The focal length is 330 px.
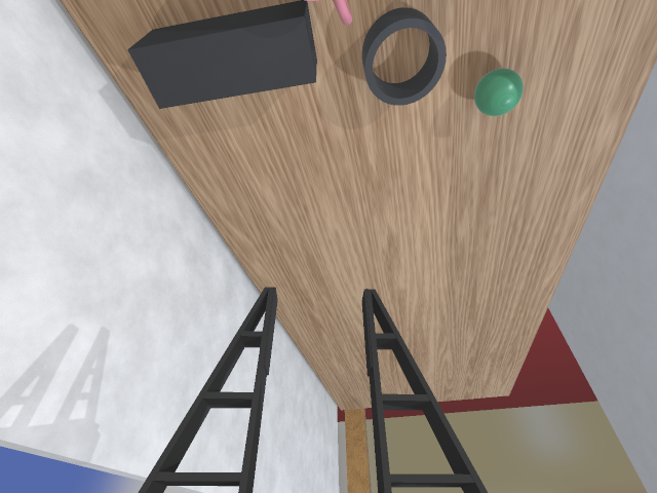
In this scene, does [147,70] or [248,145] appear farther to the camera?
[248,145]

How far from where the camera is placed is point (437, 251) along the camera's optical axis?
0.696 meters

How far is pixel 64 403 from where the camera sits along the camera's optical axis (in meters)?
0.326

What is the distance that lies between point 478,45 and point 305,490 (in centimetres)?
109.1

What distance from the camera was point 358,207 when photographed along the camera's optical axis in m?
0.608

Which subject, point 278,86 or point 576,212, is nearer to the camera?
point 278,86

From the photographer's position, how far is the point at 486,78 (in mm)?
416

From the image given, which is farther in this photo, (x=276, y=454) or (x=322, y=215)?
(x=276, y=454)

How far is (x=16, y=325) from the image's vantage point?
297 mm

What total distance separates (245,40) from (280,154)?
7.67 inches

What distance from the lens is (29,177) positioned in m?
0.330

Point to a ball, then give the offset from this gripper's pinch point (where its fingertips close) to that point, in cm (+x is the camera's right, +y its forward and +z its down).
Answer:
(498, 91), offset (21.1, 27.9, -20.7)

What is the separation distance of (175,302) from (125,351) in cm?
11.6

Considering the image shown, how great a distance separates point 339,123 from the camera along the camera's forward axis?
48.9 cm

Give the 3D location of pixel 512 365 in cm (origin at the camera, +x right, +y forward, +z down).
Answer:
(62.3, 112.0, 40.1)

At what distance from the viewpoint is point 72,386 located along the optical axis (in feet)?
1.104

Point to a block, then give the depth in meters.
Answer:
[228, 55], 0.353 meters

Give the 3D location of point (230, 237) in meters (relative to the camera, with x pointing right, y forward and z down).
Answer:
(-0.196, 0.662, -0.017)

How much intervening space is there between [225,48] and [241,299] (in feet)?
1.696
